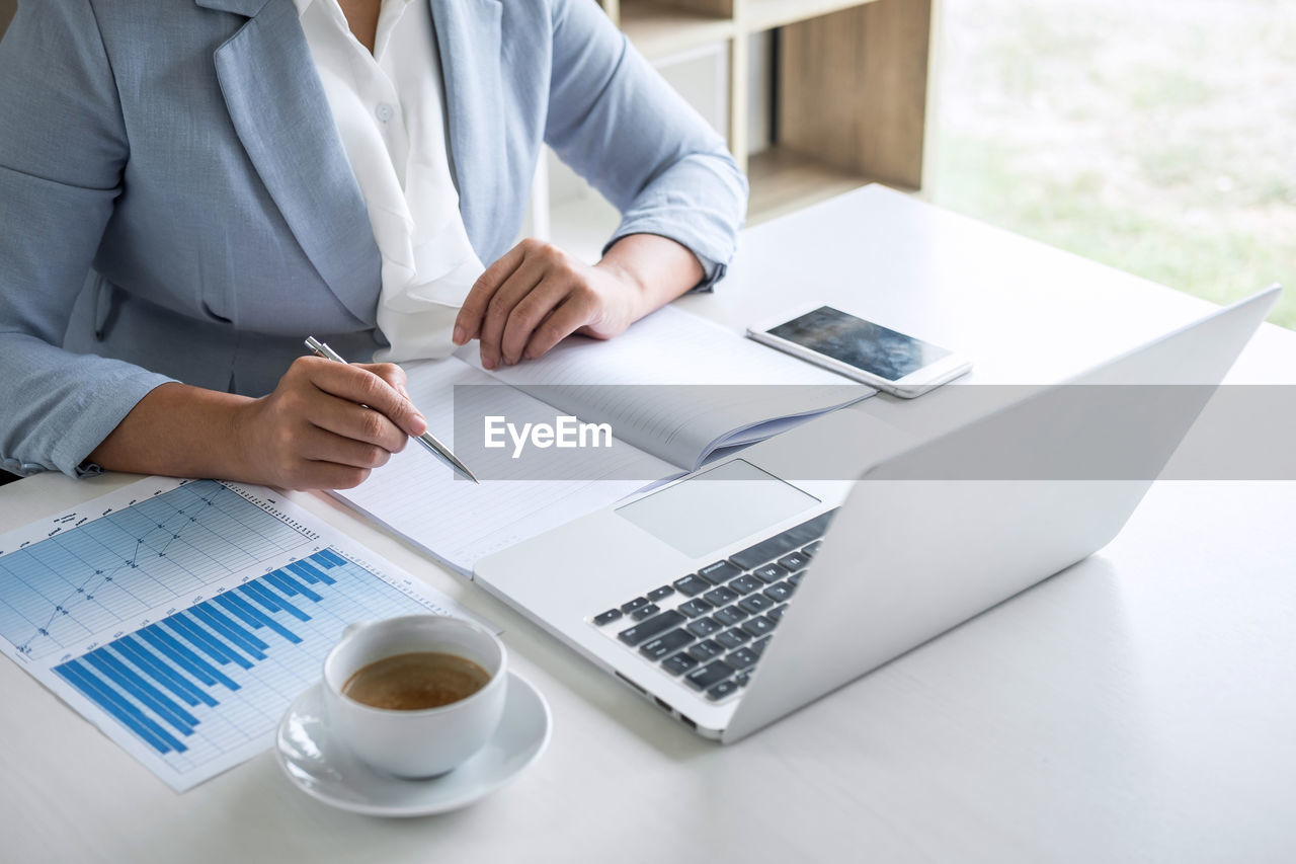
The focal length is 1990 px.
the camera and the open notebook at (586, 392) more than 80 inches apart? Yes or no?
no
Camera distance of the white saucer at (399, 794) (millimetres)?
980 millimetres
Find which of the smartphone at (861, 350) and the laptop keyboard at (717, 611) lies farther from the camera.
the smartphone
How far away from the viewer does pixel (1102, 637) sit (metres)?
1.107 metres
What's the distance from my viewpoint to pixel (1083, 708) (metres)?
1.054 metres
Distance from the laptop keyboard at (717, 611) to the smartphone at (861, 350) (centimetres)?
35.0 centimetres
